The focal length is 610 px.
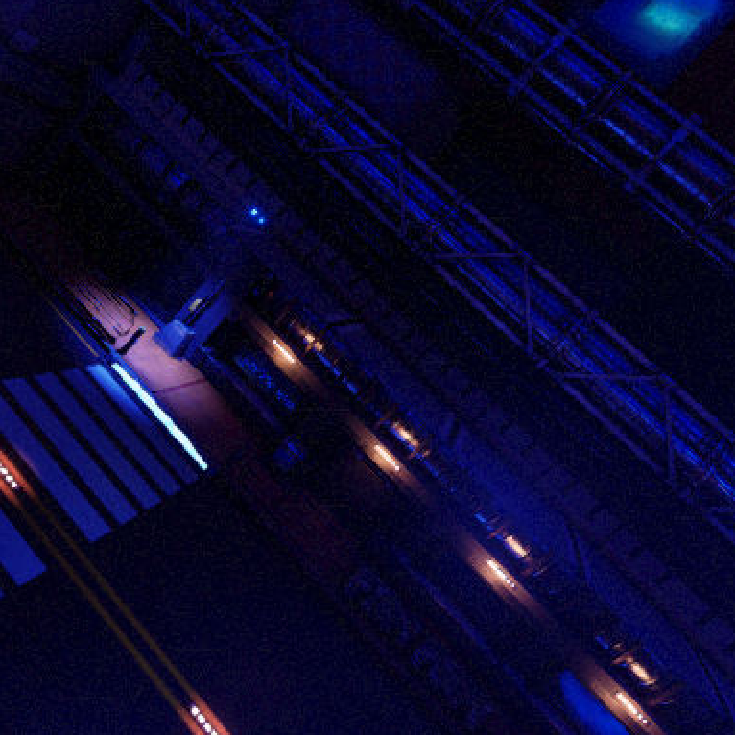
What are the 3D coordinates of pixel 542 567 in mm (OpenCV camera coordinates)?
(5325, 6157, 20729)

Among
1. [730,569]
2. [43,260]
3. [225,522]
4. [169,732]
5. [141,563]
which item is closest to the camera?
[169,732]

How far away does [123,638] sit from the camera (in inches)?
459

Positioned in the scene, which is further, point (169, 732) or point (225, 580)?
point (225, 580)

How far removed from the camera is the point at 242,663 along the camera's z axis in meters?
13.6

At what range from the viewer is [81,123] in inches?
862

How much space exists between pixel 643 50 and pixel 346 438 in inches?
920

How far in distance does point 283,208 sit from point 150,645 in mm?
14201

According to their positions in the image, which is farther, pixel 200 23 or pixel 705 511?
pixel 200 23

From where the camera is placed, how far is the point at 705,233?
2032cm

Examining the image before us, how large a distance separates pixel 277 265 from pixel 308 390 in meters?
5.68

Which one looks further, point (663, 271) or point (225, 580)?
point (663, 271)

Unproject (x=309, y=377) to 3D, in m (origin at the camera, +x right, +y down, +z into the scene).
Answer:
(-2.10, 0.26, 21.21)

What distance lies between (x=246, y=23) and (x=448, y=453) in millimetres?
16276

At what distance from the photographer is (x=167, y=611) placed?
42.6ft

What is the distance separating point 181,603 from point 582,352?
12600 mm

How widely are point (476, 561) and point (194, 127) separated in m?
17.8

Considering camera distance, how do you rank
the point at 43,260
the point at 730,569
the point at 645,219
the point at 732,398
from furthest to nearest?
the point at 732,398 > the point at 645,219 > the point at 730,569 > the point at 43,260

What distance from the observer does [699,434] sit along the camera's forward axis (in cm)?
1892

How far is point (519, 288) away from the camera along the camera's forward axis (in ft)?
63.1

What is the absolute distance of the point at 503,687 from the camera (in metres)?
21.1

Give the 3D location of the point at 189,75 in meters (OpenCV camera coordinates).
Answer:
(-6.62, -10.76, 21.13)

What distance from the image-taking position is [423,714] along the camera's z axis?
17.5 metres
